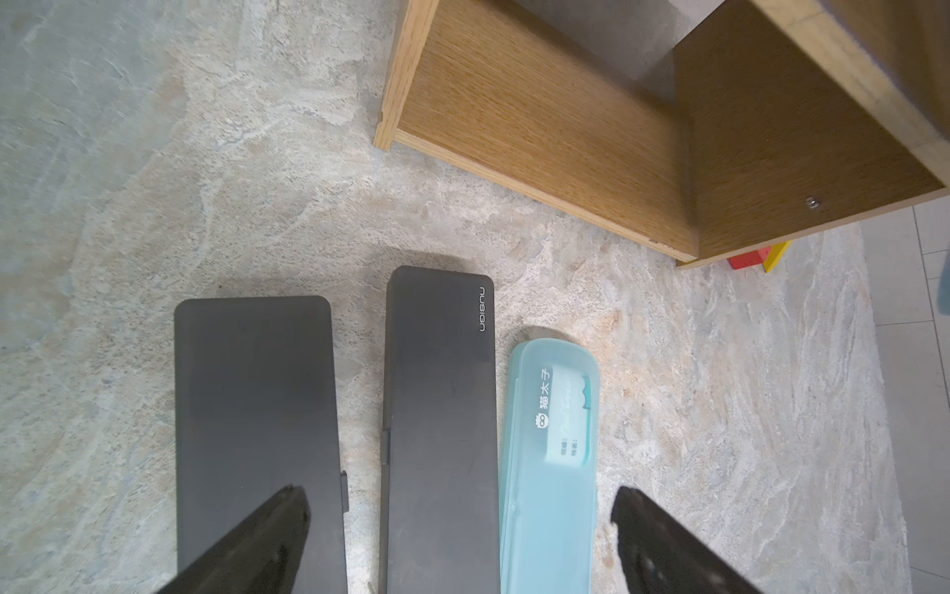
how far r the fingers from the teal case @ x=549, y=450
In cm, please.
=> approx. 15.2 centimetres
Along the line the hand is pointing, how far ahead of the fingertips does the branded matte black rectangular case @ x=440, y=436 lie? In cm, please.
=> approx. 8.0 centimetres
Lateral shift needed to align the end effector with the branded matte black rectangular case @ x=440, y=436? In cm, please.
=> left: 1.3 centimetres
